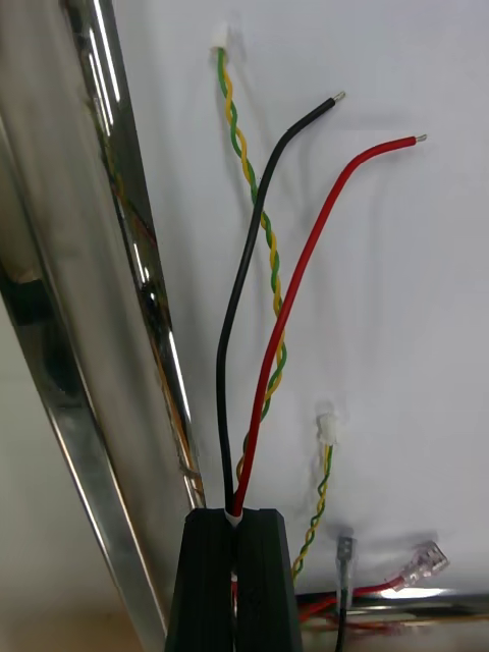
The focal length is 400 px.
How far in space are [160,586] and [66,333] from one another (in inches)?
3.30

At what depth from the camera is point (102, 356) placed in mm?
93

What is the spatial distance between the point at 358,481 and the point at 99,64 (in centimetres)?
13.7

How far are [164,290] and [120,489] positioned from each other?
0.173 ft

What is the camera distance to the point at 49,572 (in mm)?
167

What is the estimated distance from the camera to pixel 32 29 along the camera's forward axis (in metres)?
0.07

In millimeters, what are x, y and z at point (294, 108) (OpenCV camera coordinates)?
(13, -49, 91)

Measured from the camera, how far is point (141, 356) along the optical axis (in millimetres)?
106

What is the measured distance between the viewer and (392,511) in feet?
0.45

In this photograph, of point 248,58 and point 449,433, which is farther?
point 449,433

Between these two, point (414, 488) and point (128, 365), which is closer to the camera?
point (128, 365)

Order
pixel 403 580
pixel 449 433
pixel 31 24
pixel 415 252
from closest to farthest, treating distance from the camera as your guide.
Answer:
pixel 31 24 → pixel 415 252 → pixel 449 433 → pixel 403 580

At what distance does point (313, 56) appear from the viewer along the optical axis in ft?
0.28

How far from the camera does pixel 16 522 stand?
155 mm

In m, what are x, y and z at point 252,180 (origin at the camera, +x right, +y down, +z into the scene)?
(0.004, -0.035, 0.097)

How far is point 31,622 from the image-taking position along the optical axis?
182 mm

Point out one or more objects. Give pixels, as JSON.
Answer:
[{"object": "black cable", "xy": [239, 282]}, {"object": "twisted yellow-green cable", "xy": [254, 183]}, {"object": "red cable", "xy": [296, 275]}]
